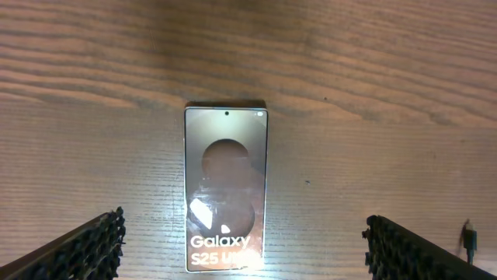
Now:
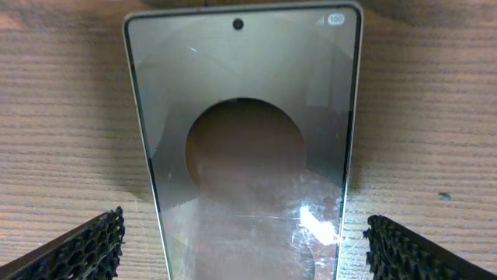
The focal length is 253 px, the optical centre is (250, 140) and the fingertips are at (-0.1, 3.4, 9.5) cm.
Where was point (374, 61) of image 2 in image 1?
[275, 128]
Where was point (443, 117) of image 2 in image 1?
[302, 149]
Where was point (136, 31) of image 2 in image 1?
[188, 113]
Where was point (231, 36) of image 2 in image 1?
[224, 117]
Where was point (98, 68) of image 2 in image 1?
[167, 125]
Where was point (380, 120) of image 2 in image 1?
[278, 149]
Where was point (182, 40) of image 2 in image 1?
[205, 117]
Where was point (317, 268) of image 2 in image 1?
[255, 215]
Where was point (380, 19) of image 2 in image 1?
[276, 113]
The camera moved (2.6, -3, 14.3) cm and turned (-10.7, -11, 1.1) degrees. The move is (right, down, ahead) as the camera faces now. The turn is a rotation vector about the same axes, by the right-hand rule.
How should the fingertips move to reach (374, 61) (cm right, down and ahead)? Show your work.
Match in image 1: (275, 128)
Lens distortion: small
Corrected for the turn = (275, 128) rotated by (10.7, 11, -1.1) degrees = (326, 77)
Shift in x = 326 - 374 = -48 px
Pixels from centre = 326 - 250 = 76 px
Depth = (focal length · move right - pixels from centre · move ahead) / shift = (253 · 2.6 - 76 · 14.3) / (-48) = (657.8 - 1086.8) / (-48) = -429 / (-48) = 8.9 cm
Right of the camera = (x - centre x) · depth / focal length = (374 - 250) · 8.9 / 253 = 4.4 cm
Down from the camera = (y - centre y) · depth / focal length = (61 - 140) · 8.9 / 253 = -2.8 cm
Offset = (right, down, depth) - fingertips = (4.4, -2.8, 8.9) - (-0.1, 3.4, 9.5) = (4.5, -6.2, -0.6) cm
Would the fingertips close on that exact spot? no
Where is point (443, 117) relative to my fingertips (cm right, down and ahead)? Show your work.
Match in image 1: (302, 149)
Lens distortion: small
Corrected for the turn = (302, 149) rotated by (10.7, 11, -1.1) degrees = (356, 99)
Shift in x = 356 - 443 = -87 px
Pixels from centre = 356 - 250 = 106 px
Depth = (focal length · move right - pixels from centre · move ahead) / shift = (253 · 2.6 - 106 · 14.3) / (-87) = (657.8 - 1515.8) / (-87) = -858 / (-87) = 9.9 cm
Right of the camera = (x - centre x) · depth / focal length = (443 - 250) · 9.9 / 253 = 7.6 cm
Down from the camera = (y - centre y) · depth / focal length = (117 - 140) · 9.9 / 253 = -0.9 cm
Offset = (right, down, depth) - fingertips = (7.6, -0.9, 9.9) - (-0.1, 3.4, 9.5) = (7.7, -4.3, 0.4) cm
Would the fingertips close on that exact spot? no
